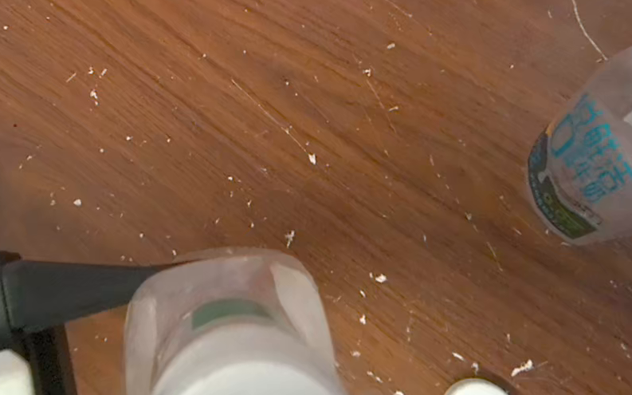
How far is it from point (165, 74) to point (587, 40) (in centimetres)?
28.0

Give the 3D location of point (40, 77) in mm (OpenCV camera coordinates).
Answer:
(-210, -84, 373)

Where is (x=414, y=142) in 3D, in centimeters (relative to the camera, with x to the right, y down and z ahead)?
(6.0, -3.4, 35.5)

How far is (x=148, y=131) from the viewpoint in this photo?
36.1 cm

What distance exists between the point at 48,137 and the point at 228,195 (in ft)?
0.47

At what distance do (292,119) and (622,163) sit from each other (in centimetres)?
18.6

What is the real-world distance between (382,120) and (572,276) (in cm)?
13.3

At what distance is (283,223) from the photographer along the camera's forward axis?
0.34 metres

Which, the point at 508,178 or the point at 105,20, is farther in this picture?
the point at 105,20

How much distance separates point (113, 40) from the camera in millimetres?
378

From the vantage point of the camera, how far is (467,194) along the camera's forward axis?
347mm

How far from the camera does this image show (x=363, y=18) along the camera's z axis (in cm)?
37.7

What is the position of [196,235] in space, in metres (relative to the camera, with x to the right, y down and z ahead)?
(-0.078, 0.022, 0.344)

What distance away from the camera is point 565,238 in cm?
33.9

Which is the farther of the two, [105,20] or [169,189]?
[105,20]

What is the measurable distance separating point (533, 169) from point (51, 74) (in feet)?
1.08

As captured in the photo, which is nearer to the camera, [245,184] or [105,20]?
[245,184]

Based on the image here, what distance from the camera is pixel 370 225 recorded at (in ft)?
1.13

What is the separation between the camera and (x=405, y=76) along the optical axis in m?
0.37

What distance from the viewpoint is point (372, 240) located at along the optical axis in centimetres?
34.2

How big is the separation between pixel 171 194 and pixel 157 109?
0.06 meters
